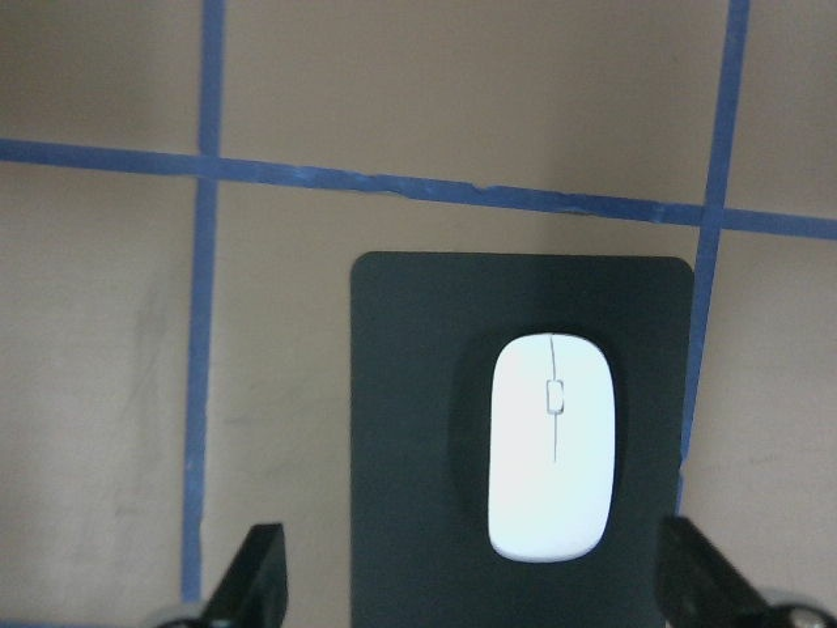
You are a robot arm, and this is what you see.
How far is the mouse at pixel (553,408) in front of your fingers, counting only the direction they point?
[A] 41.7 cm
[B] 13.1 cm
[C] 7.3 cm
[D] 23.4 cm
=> [B]
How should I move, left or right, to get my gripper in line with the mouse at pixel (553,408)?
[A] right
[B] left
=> [A]
